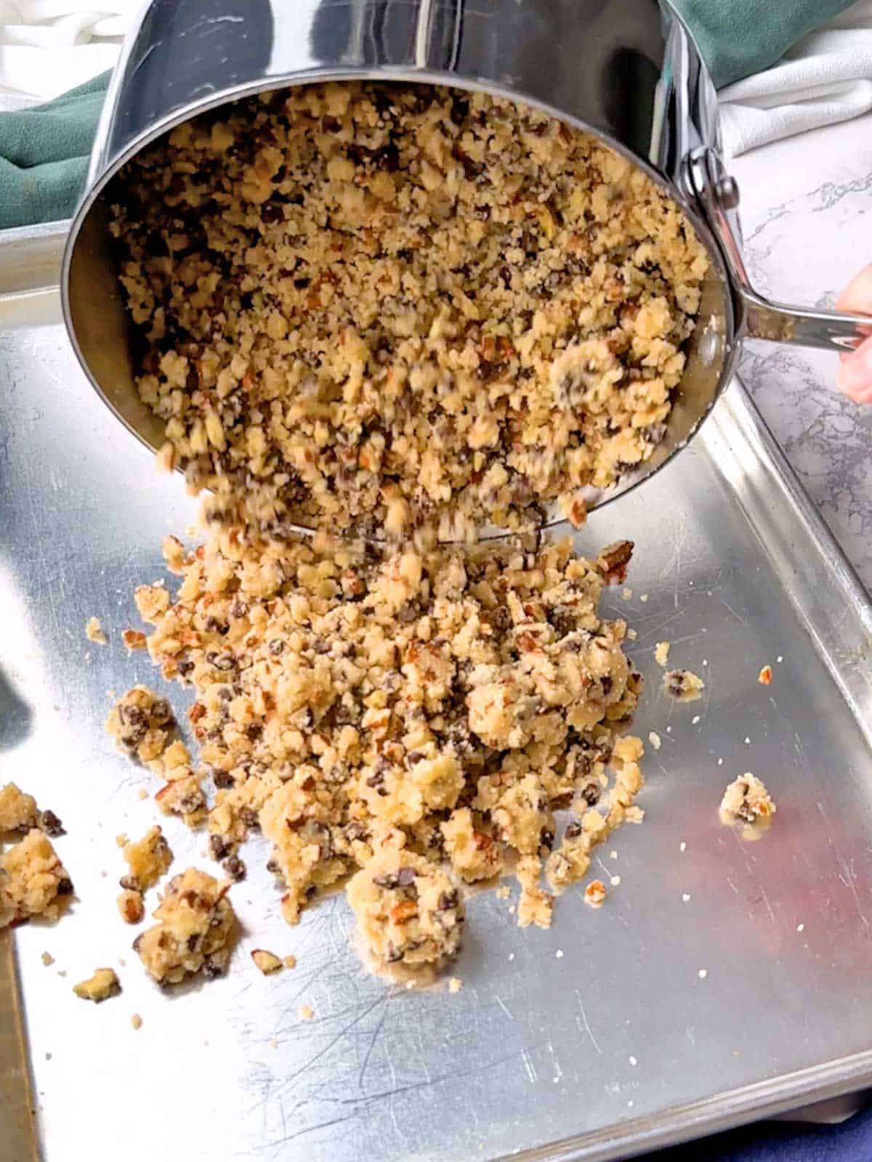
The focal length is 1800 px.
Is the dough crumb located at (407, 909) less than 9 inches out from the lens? no
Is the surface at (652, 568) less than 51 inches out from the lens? yes
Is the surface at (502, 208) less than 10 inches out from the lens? no
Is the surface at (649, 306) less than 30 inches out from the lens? yes
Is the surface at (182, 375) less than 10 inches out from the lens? no
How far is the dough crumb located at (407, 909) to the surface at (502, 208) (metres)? around 0.192 metres
